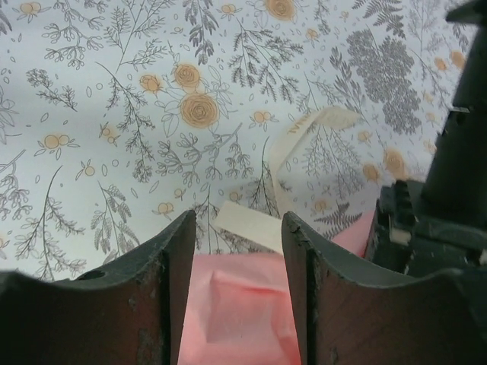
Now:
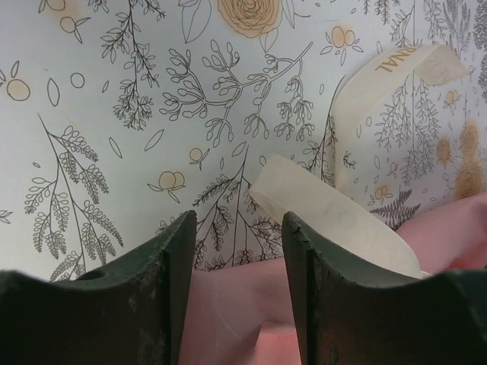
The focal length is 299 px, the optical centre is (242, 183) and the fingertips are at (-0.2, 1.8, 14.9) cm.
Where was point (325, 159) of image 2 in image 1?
[266, 187]
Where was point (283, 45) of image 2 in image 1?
[223, 128]
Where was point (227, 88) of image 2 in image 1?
[192, 155]
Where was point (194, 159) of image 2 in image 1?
[177, 195]
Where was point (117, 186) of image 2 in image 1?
[135, 213]
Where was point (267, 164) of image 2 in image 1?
[224, 194]
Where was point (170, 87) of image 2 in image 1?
[160, 159]
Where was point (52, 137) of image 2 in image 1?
[103, 190]
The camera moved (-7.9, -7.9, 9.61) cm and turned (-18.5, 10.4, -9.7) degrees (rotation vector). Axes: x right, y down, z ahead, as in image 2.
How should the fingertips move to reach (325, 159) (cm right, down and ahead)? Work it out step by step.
Match in image 1: (266, 187)
Lens distortion: small
With the camera's turn undone = (266, 187) rotated by (18.5, -10.4, 9.7) degrees = (219, 87)
Parallax in x = 219 - 325 = -106 px
Pixels from centre = 219 - 242 = -23 px
Depth = (focal length · move right - pixels from centre · move ahead) / parallax = (299 · (-7.9) - (-23) · 9.61) / (-106) = (-2362.1 - (-221.03)) / (-106) = -2141.07 / (-106) = 20.2 cm
Right of the camera = (x - centre x) · depth / focal length = (325 - 242) · 20.2 / 299 = 5.6 cm
Down from the camera = (y - centre y) · depth / focal length = (159 - 183) · 20.2 / 299 = -1.6 cm
From the fingertips = (right, down, depth) - fingertips = (5.6, -1.6, 20.2) - (-0.2, 1.8, 14.9) = (5.8, -3.4, 5.3) cm
Between the fingers? no
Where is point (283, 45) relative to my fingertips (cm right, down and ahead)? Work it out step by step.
Match in image 1: (223, 128)
Lens distortion: small
With the camera's turn undone = (223, 128) rotated by (18.5, -10.4, 9.7) degrees = (181, 7)
Parallax in x = 181 - 283 = -102 px
Pixels from centre = 181 - 242 = -61 px
Depth = (focal length · move right - pixels from centre · move ahead) / parallax = (299 · (-7.9) - (-61) · 9.61) / (-102) = (-2362.1 - (-586.21)) / (-102) = -1775.89 / (-102) = 17.4 cm
Right of the camera = (x - centre x) · depth / focal length = (283 - 242) · 17.4 / 299 = 2.4 cm
Down from the camera = (y - centre y) · depth / focal length = (45 - 183) · 17.4 / 299 = -8.0 cm
From the fingertips = (right, down, depth) - fingertips = (2.4, -8.0, 17.4) - (-0.2, 1.8, 14.9) = (2.6, -9.8, 2.5) cm
Between the fingers? no
